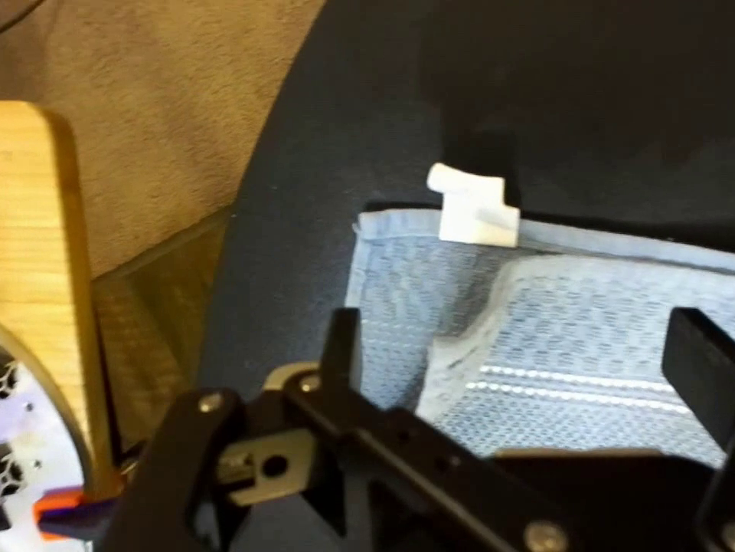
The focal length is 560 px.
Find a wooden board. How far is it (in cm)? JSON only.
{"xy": [1, 228], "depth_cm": 34.5}
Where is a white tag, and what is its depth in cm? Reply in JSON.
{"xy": [478, 221], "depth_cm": 24.5}
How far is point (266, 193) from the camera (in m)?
0.280
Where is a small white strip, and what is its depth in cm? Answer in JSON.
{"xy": [604, 382], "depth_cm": 23.9}
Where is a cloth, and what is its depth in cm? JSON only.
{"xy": [512, 334], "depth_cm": 24.4}
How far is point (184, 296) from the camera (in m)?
1.143
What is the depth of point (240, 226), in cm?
28.7
